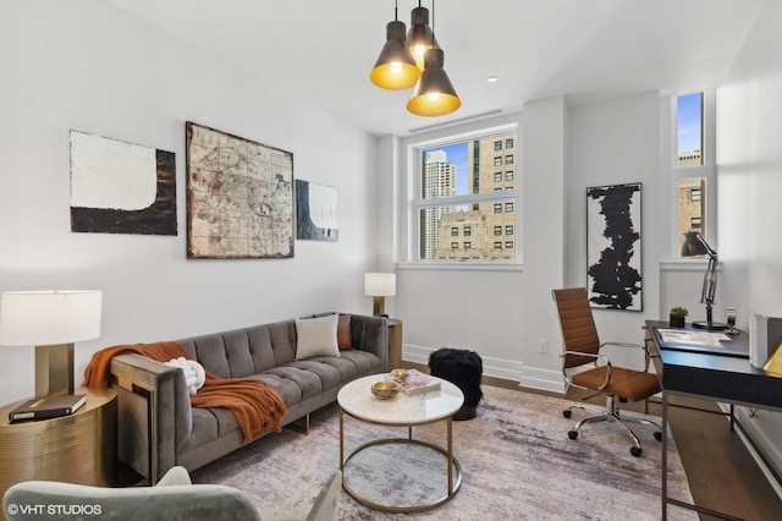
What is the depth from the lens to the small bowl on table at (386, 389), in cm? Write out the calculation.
Opposite edges: (370, 390), (398, 390)
Actual span across the line of sight ~ 16.5 cm
Span in pixels = 398 - 370 = 28 px
Focal length ~ 380 px
Distance from the camera = focal length * actual span / span in pixels = 380 * 16.5 / 28 = 223.9 cm
